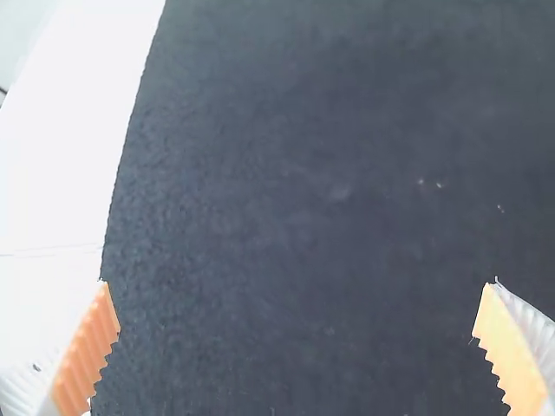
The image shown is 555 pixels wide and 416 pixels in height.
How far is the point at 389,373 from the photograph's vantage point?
0.33m

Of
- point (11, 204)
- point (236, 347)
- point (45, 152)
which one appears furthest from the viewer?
point (45, 152)

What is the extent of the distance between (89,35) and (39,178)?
274mm

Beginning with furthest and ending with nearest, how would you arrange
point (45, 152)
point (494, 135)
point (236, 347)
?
point (45, 152) > point (494, 135) > point (236, 347)

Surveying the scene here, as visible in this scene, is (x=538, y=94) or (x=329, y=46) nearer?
(x=538, y=94)

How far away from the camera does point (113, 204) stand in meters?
0.43

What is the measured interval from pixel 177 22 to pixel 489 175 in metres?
0.45

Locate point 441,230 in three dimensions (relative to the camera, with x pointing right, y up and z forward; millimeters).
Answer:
(117, -12, 380)

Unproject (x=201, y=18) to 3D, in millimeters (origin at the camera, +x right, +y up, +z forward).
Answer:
(-130, 264, 578)

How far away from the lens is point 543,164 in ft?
1.32

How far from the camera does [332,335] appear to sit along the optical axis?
34.6cm

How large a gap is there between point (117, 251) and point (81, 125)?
0.20 metres

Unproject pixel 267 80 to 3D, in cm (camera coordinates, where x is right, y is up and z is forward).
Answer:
(-3.4, 14.6, 49.4)

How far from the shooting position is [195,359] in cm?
34.5

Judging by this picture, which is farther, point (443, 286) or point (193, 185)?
point (193, 185)

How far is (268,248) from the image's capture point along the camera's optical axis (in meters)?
0.39

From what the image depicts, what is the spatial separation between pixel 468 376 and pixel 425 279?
0.09 metres

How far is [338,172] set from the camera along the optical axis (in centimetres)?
42.1

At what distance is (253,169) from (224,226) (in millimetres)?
63

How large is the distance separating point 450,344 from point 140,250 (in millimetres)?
270

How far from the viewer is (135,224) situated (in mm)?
416

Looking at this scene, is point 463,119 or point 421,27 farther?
point 421,27

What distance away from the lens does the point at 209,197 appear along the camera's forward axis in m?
0.42
